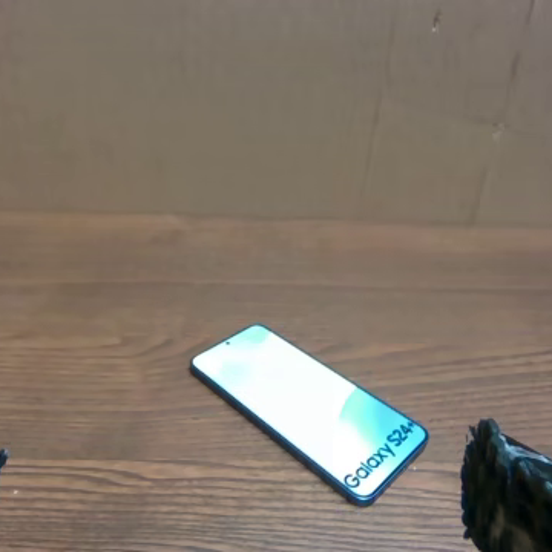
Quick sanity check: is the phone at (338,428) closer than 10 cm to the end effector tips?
no
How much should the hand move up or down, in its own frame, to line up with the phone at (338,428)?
15.2 cm down
